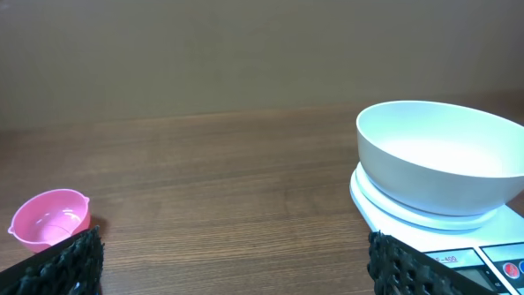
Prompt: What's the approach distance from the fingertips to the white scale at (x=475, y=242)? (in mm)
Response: 131 mm

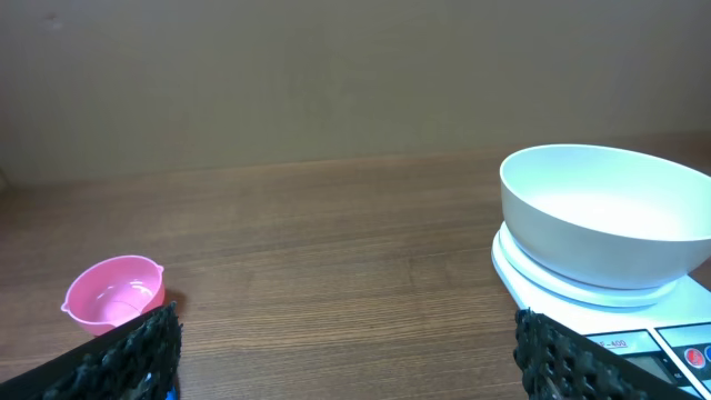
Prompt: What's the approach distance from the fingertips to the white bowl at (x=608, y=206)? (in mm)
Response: 247 mm

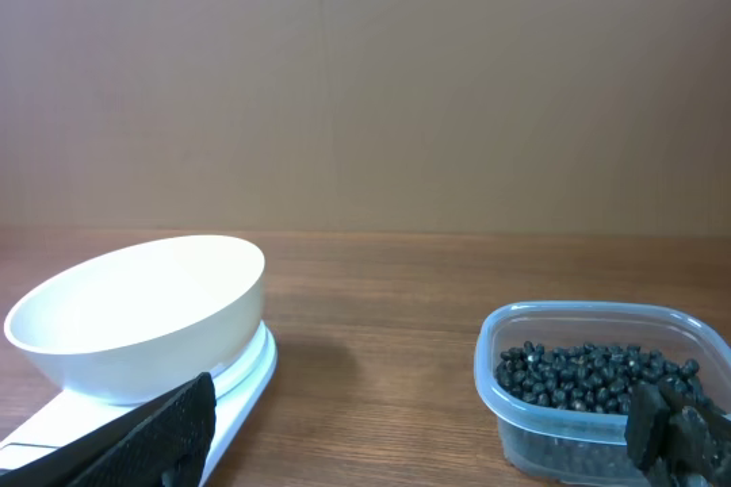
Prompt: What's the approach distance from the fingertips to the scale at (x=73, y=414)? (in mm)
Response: 162 mm

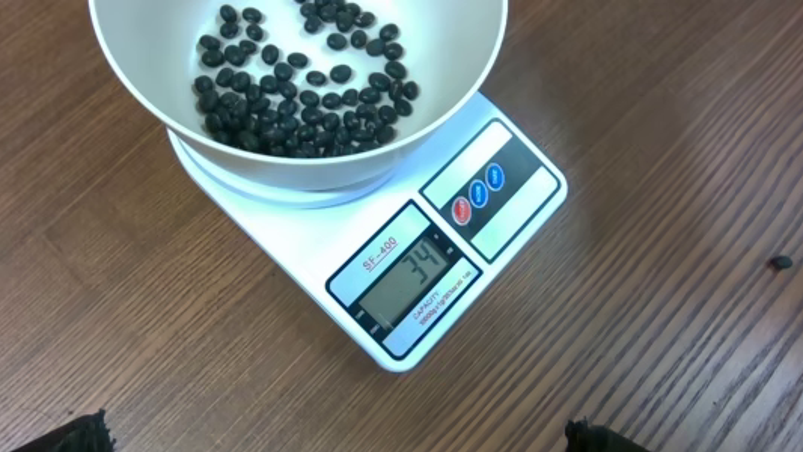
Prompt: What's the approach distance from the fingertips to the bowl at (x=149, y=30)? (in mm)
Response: 170 mm

